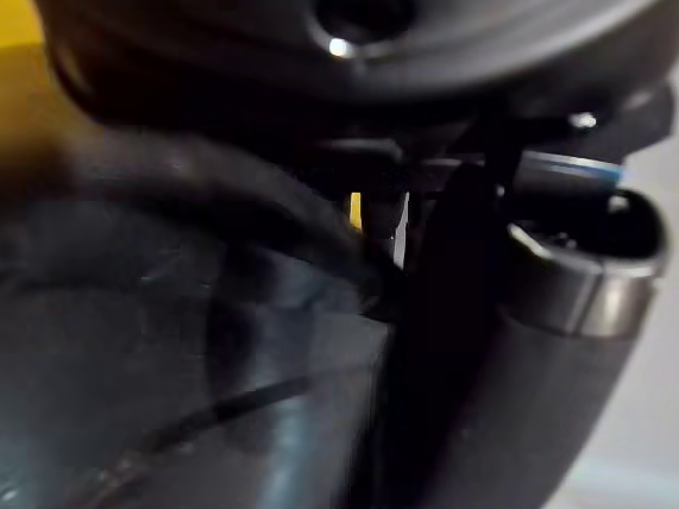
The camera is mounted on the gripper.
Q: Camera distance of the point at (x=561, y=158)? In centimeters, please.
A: 4.7
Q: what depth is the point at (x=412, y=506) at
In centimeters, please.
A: 5.9
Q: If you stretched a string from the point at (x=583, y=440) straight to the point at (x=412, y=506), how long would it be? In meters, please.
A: 0.029
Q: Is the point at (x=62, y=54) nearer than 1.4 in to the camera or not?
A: no
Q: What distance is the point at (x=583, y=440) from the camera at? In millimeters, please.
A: 49
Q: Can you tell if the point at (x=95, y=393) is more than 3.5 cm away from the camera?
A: yes
